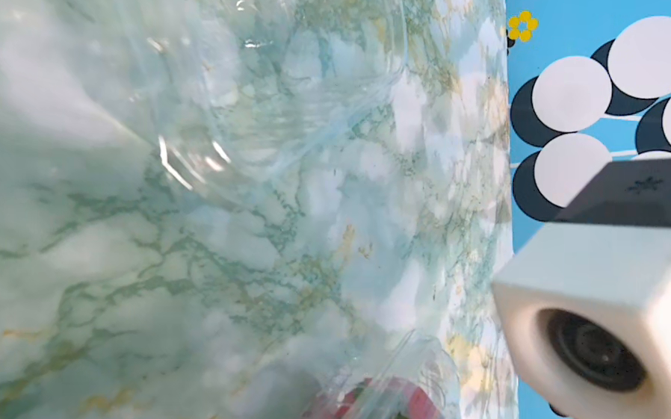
In this photo, of the surface at (x=107, y=13) and the surface at (x=240, y=414), the more distant one is the surface at (x=240, y=414).
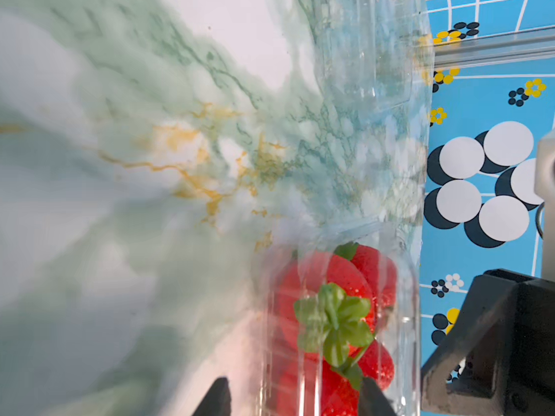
In this photo, of the surface at (x=516, y=372) and the surface at (x=452, y=128), the more distant one is the surface at (x=452, y=128).
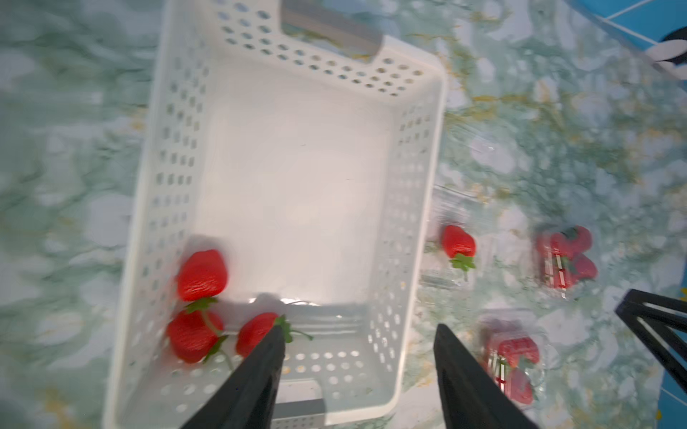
In this photo, of the surface at (x=381, y=237) and the surface at (x=580, y=124), the more distant one is the surface at (x=580, y=124).
